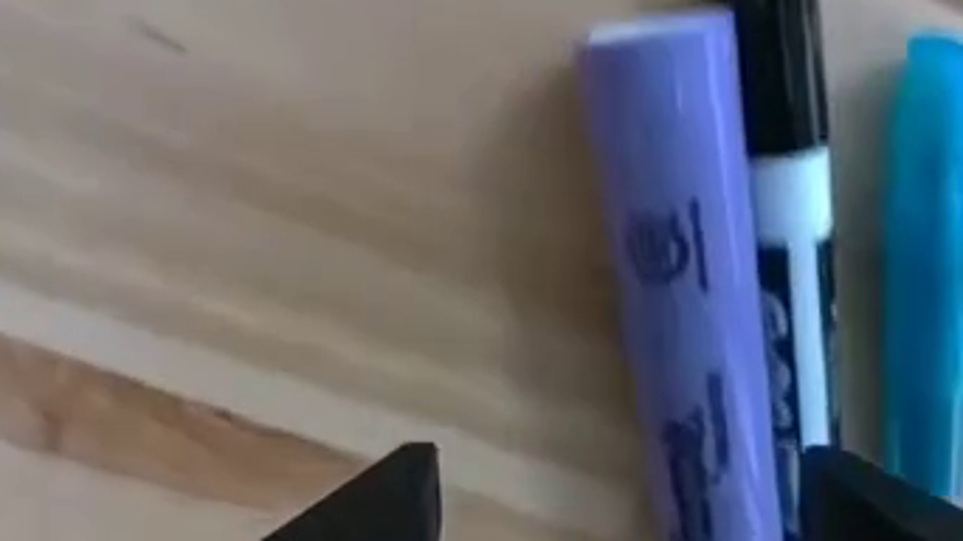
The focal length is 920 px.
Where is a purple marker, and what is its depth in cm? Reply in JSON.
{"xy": [654, 63], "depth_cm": 10.6}
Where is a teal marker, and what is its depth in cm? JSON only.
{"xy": [944, 119], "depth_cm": 11.3}
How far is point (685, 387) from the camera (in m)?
0.120
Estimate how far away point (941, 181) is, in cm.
11.5
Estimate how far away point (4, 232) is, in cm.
12.3
